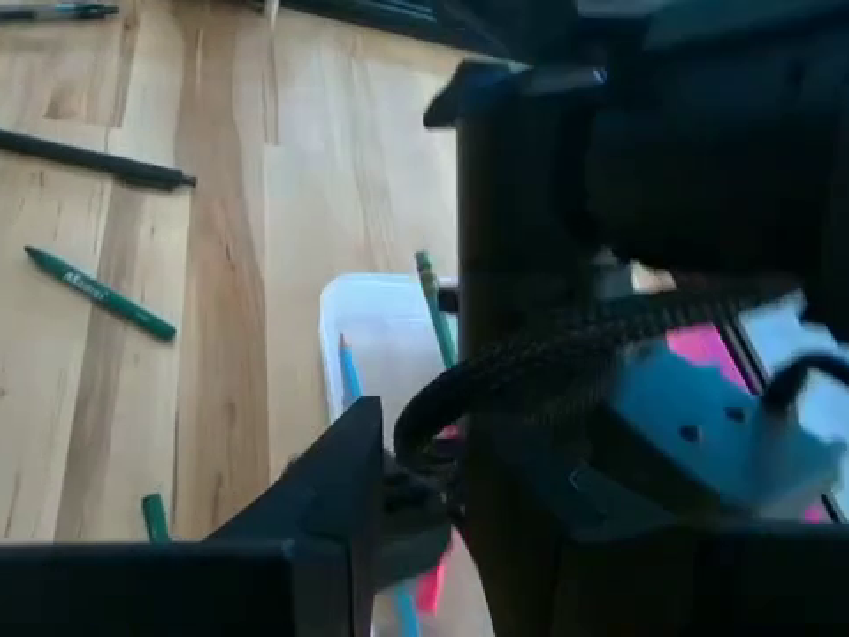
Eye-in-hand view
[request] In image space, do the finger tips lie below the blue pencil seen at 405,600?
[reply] no
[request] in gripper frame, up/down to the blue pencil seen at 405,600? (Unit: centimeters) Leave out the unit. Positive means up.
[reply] -15
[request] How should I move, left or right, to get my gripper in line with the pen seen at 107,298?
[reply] left
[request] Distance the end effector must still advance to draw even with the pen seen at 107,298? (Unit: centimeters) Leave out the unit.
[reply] 18
